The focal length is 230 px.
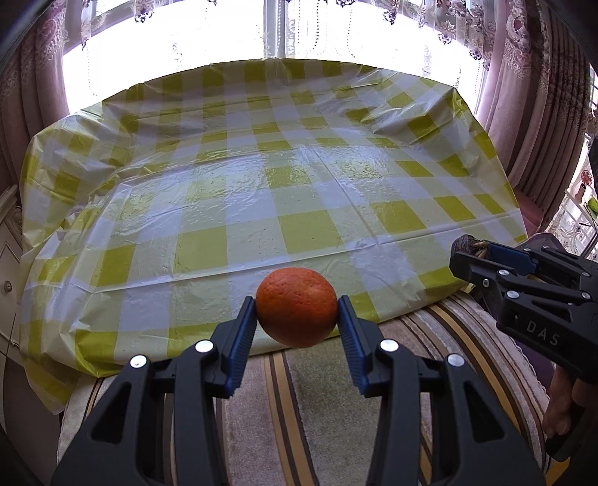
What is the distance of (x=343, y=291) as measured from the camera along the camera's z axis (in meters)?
0.190

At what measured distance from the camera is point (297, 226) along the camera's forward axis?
241 mm

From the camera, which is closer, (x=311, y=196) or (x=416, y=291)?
(x=416, y=291)

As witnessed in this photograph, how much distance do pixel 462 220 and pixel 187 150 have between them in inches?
19.40

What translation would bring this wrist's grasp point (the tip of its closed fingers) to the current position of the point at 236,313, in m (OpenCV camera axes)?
(-0.049, 0.019, 0.043)

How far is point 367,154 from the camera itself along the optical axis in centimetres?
37.5

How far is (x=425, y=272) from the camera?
0.202 metres

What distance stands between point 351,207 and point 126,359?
11.03 inches

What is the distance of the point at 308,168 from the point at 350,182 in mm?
67

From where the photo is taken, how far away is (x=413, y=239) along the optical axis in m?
0.233

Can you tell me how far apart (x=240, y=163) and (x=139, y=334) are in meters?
0.282

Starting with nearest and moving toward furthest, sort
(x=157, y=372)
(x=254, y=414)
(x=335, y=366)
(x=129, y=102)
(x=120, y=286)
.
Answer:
(x=157, y=372)
(x=254, y=414)
(x=335, y=366)
(x=120, y=286)
(x=129, y=102)

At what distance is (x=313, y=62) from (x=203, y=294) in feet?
2.149

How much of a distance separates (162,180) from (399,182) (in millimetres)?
372

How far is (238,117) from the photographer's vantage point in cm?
47.2

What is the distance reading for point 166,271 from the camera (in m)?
0.198

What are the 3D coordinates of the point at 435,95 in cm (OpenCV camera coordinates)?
(30.4, -33.3, 36.2)

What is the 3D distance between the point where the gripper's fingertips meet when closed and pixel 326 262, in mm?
86

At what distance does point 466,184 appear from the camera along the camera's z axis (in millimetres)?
335

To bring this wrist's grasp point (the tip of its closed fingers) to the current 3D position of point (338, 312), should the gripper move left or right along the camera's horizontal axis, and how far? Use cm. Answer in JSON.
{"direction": "right", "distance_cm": 2.0}

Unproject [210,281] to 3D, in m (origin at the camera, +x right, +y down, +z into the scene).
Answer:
(-0.078, 0.031, 0.193)

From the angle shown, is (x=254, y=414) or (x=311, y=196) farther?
(x=311, y=196)

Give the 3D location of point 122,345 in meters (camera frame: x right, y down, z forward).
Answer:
(-0.151, 0.085, 0.142)

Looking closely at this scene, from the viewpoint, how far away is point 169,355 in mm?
144

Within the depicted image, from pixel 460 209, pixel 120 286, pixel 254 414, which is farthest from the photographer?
pixel 460 209

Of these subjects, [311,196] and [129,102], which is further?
[129,102]

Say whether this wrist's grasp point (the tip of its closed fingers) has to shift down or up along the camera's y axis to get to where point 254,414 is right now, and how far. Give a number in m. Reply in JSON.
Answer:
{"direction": "down", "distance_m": 0.065}
